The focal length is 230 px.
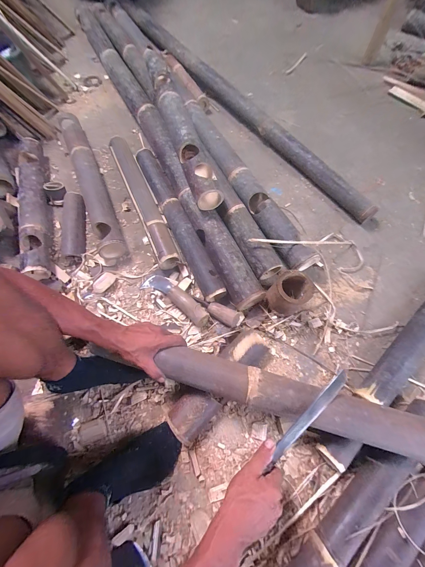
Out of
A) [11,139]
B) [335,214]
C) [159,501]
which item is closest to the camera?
[159,501]

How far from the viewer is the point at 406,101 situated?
0.981 m

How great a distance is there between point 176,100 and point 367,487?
1.117 metres

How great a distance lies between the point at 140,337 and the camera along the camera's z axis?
0.471m

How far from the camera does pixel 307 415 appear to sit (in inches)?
16.22

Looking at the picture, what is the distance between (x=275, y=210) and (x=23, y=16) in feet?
3.855

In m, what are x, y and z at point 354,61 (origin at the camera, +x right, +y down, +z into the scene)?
(0.668, -1.046, 1.088)

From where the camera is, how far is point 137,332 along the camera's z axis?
0.475 meters

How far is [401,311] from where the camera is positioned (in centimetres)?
63.1

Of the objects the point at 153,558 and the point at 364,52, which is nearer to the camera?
the point at 153,558

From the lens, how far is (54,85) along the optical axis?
0.943m

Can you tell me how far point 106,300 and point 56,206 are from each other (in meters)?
0.396

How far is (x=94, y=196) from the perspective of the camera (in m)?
0.721

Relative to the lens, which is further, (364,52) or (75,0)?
(364,52)

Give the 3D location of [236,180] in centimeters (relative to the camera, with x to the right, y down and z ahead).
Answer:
(7.5, -32.5, 72.9)

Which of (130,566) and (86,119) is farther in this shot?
(86,119)

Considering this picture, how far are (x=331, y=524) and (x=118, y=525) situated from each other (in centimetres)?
41.3

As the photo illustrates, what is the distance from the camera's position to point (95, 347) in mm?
503

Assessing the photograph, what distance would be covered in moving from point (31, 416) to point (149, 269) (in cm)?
42.0

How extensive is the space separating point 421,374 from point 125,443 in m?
0.728

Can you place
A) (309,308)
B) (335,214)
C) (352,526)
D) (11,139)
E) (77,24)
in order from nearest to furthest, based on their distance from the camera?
(352,526)
(309,308)
(335,214)
(11,139)
(77,24)

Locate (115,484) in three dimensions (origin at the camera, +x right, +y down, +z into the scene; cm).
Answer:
(-19.4, 40.3, 46.4)

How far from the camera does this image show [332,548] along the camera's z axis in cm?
41.0
